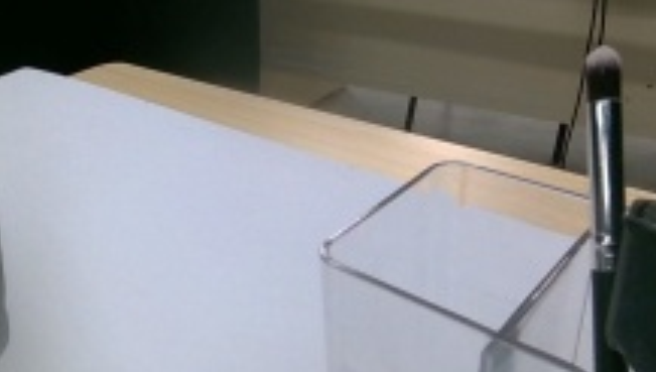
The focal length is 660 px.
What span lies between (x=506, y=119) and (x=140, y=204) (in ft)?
5.909

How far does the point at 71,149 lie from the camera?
446mm

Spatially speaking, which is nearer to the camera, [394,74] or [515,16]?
[515,16]

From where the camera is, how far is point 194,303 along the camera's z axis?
0.296m

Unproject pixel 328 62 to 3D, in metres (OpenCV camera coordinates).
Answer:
(-0.005, -0.332, 1.771)

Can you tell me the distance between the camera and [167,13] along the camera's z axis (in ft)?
4.933

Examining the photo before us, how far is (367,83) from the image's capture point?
1.724 meters

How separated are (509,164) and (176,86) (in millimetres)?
322

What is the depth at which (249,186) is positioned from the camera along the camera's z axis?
39.4cm

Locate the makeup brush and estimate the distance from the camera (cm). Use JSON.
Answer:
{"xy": [603, 146], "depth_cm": 16.2}

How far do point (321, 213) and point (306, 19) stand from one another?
1.457 meters

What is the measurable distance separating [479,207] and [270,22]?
5.624 feet

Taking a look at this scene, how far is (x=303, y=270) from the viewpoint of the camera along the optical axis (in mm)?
319

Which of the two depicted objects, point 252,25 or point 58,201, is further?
point 252,25

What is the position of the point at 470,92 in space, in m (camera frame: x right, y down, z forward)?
(0.322, -0.217, 1.569)

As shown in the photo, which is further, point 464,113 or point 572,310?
point 464,113

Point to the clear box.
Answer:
(451, 322)

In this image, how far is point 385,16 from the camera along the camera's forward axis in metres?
1.613

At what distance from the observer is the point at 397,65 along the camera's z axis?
1.652 meters
